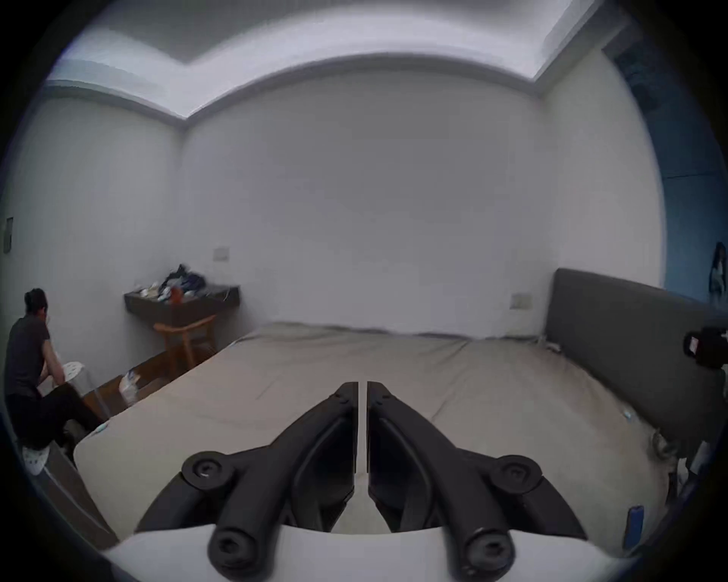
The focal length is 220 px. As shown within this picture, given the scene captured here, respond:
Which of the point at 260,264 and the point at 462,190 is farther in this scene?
the point at 260,264

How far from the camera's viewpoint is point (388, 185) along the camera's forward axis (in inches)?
46.46

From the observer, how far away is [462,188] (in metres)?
1.116

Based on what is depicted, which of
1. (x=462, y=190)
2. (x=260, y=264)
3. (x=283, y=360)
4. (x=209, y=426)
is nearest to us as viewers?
(x=209, y=426)

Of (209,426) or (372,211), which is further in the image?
(372,211)

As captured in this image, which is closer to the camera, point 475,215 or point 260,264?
point 475,215

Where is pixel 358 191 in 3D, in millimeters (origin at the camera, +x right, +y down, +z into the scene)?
(-37, -604, 1214)

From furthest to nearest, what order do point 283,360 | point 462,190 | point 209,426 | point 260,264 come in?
point 260,264 > point 462,190 > point 283,360 > point 209,426

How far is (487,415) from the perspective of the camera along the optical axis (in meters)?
0.584

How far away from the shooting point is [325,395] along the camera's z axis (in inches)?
28.46

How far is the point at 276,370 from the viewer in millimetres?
846

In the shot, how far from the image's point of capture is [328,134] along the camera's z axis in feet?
3.800

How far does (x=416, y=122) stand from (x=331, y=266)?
1092mm

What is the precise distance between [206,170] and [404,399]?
213.5cm

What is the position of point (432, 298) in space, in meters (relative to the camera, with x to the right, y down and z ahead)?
(0.416, 0.043, 1.272)

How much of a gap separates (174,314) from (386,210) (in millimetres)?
1373

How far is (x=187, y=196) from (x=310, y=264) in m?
1.415

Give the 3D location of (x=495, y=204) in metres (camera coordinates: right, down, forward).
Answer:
(0.804, -0.538, 1.100)

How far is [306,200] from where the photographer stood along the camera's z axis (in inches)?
49.88

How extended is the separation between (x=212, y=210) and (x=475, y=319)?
6.901 feet

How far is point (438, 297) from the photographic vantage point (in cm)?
126.6

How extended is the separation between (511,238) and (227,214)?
1993 millimetres

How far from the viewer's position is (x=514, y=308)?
1.201 metres
